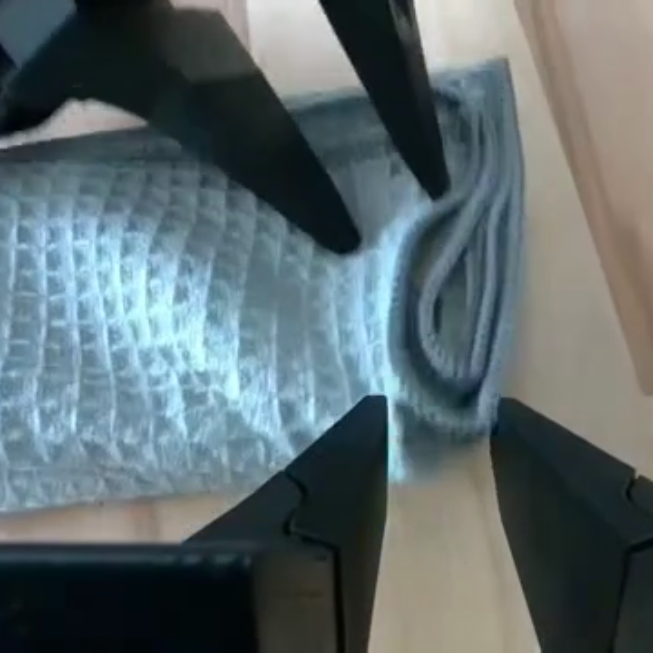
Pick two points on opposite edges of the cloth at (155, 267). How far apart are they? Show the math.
Actual span ≈ 9.6 cm
Opposite edges: (138, 131), (185, 491)
Span in pixels = √((185 - 138)² + (491 - 131)²) = 363 px
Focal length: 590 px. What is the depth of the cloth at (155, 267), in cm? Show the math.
Depth = focal length × actual span / span in pixels = 590 × 9.6 / 363 = 15.6 cm
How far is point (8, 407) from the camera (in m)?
0.136
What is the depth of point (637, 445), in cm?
14.8
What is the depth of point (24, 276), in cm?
14.8
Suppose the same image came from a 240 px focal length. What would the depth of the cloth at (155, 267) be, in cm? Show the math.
Depth = focal length × actual span / span in pixels = 240 × 9.6 / 363 = 6.3 cm
